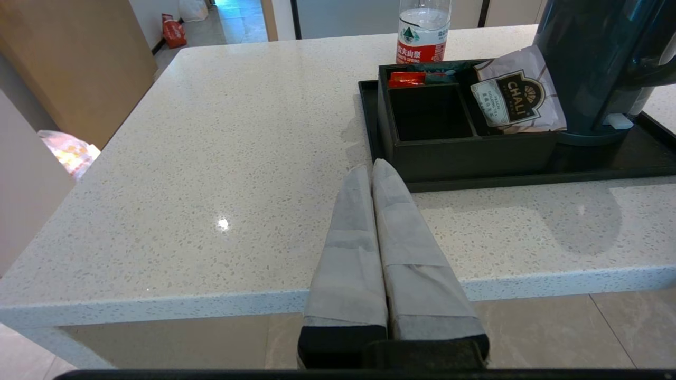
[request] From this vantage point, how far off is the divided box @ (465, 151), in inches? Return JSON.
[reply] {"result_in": 13.1}
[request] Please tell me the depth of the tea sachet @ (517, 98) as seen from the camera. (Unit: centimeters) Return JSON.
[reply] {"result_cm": 33.6}
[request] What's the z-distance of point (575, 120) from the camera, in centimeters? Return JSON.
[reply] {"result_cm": 37.6}
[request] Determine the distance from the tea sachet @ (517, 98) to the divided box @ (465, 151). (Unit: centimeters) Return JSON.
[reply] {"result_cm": 7.5}
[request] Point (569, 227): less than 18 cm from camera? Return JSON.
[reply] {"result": false}
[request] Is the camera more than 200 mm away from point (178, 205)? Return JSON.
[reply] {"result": true}
